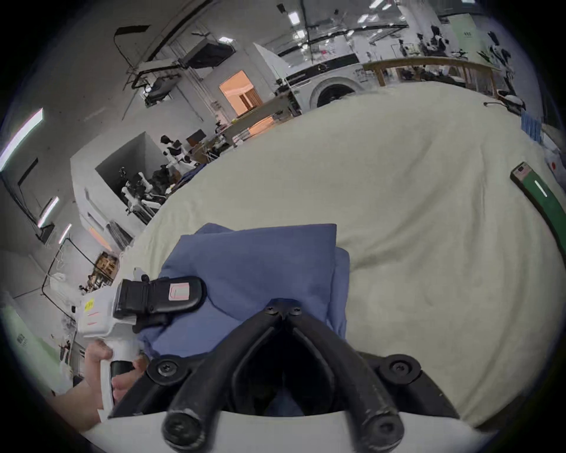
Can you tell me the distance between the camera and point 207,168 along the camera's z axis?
0.979 m

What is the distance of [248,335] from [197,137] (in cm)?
599.2

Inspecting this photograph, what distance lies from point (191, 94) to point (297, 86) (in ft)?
19.002

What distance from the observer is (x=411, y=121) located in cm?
23.3

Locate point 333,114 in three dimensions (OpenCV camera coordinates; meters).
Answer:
(0.177, -0.392, 0.483)

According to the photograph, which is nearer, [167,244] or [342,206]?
[342,206]

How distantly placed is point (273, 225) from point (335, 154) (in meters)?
0.174

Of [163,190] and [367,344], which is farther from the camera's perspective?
[163,190]

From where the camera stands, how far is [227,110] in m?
5.093

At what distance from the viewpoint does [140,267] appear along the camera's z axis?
425 millimetres

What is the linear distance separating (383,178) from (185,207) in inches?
24.25

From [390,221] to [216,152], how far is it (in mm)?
4532

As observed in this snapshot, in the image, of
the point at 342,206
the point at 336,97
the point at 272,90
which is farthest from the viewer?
the point at 272,90

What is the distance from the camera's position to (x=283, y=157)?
0.386 metres

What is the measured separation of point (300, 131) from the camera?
49.8cm

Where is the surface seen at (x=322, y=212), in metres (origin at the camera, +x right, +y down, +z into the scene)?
(0.047, -0.017, 0.196)

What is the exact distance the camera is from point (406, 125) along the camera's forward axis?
0.232 metres

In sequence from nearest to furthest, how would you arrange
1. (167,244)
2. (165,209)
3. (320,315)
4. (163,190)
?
(320,315) → (167,244) → (165,209) → (163,190)

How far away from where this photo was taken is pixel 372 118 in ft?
1.044

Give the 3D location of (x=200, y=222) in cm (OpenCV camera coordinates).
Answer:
(-19.6, -1.0, 37.0)

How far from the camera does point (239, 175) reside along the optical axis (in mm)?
456

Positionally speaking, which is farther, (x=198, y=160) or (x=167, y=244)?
(x=198, y=160)
